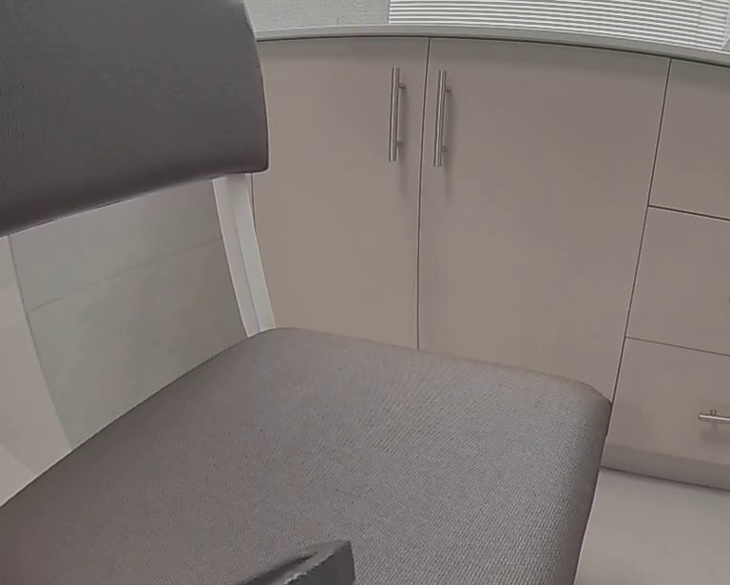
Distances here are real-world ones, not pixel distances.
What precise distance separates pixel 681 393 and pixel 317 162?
29.57 inches

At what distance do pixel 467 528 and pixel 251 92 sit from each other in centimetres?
42.1

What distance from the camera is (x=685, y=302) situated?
2.090 ft

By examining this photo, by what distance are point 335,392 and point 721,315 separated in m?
0.594

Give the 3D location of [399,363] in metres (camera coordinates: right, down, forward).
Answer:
(0.030, 0.064, 0.450)

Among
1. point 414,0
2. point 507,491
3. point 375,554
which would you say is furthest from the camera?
point 414,0

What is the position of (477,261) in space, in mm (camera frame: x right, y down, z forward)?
(182, -53, 806)

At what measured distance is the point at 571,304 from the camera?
0.741m

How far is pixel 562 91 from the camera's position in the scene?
645mm

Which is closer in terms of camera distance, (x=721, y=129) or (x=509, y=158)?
(x=721, y=129)

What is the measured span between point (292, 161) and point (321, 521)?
29.62 inches

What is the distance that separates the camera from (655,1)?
35.65 inches

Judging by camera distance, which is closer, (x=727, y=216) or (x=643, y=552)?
(x=727, y=216)

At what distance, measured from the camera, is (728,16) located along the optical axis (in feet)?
2.690

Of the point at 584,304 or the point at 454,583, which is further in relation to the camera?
the point at 584,304

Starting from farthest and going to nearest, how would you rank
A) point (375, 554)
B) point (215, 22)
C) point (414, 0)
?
point (414, 0) → point (215, 22) → point (375, 554)

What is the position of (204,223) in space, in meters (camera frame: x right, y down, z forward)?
(-0.310, -0.130, 0.986)

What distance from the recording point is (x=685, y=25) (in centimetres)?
88.4

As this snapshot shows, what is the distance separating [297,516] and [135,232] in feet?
2.327

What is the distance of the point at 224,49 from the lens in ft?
1.446

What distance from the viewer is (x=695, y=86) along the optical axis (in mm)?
538

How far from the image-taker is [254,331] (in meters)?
0.566

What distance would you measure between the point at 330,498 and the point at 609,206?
1.912 ft
